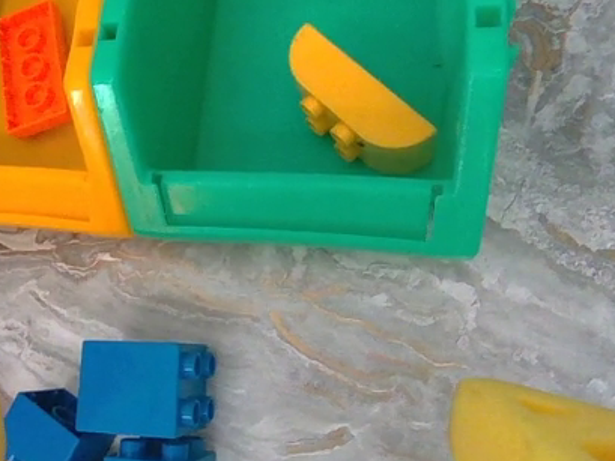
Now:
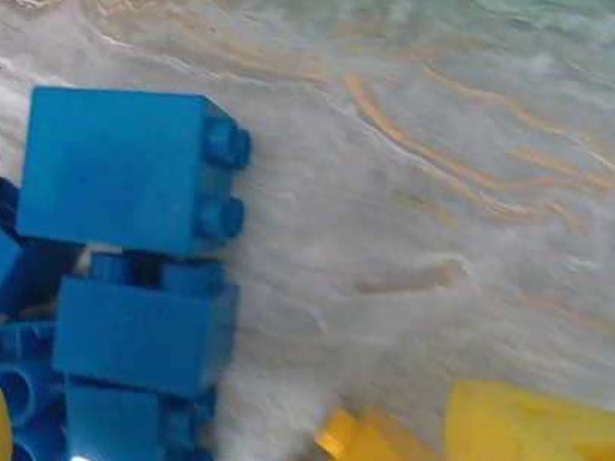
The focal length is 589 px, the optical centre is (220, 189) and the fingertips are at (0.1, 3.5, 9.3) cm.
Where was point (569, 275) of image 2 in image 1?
[413, 433]
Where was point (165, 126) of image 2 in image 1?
[158, 360]
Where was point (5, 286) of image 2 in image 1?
out of view
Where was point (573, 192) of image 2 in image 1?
[409, 379]
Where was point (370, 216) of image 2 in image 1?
[291, 402]
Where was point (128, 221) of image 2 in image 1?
[139, 419]
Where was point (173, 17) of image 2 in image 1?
[165, 280]
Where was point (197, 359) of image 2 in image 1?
out of view
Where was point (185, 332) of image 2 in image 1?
out of view
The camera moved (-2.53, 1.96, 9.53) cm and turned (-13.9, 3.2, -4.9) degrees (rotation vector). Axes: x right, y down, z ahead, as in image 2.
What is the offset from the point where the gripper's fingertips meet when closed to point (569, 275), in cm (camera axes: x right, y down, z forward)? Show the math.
Match in image 1: (413, 433)
Lens distortion: small
With the camera's turn undone = (413, 433) rotated by (13.9, -3.2, 4.9) degrees = (352, 288)
Shift in x = 352 - 569 = -217 px
Pixels from centre = 352 - 220 = 132 px
Depth = (focal length * move right - pixels from centre * move ahead) / shift = (589 * (-2.53) - 132 * 9.53) / (-217) = (-1490.17 - 1257.96) / (-217) = -2748.13 / (-217) = 12.7 cm
Right of the camera = (x - centre x) * depth / focal length = (569 - 220) * 12.7 / 589 = 7.5 cm
Down from the camera = (y - centre y) * depth / focal length = (275 - 189) * 12.7 / 589 = 1.9 cm
Offset = (right, down, depth) - fingertips = (7.5, 1.9, 12.7) - (0.1, 3.5, 9.3) = (7.4, -1.6, 3.4) cm
Would closing now pinch that exact spot? no
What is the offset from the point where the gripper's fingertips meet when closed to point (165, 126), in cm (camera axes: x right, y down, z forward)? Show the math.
Match in image 1: (158, 360)
Lens distortion: small
With the camera's turn undone = (158, 360) rotated by (13.9, -3.2, 4.9) degrees = (119, 206)
Shift in y = 206 - 126 = 80 px
Pixels from centre = 206 - 189 = 17 px
Depth = (focal length * move down - pixels from centre * move ahead) / shift = (589 * 1.96 - 17 * 9.53) / 80 = (1154.44 - 162.01) / 80 = 992.43 / 80 = 12.4 cm
Right of the camera = (x - centre x) * depth / focal length = (165 - 220) * 12.4 / 589 = -1.2 cm
Down from the camera = (y - centre y) * depth / focal length = (126 - 189) * 12.4 / 589 = -1.3 cm
Offset = (right, down, depth) - fingertips = (-1.2, -1.3, 12.4) - (0.1, 3.5, 9.3) = (-1.3, -4.8, 3.1) cm
Would closing now pinch that exact spot? no
